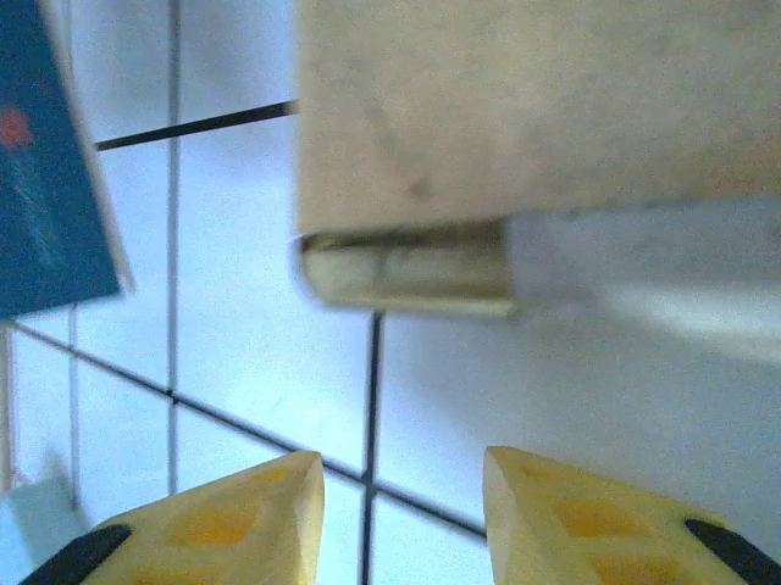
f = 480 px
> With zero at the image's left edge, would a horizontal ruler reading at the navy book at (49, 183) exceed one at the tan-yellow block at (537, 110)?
no
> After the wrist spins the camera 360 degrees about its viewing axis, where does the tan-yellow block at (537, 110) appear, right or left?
right
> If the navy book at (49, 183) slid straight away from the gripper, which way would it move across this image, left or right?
left
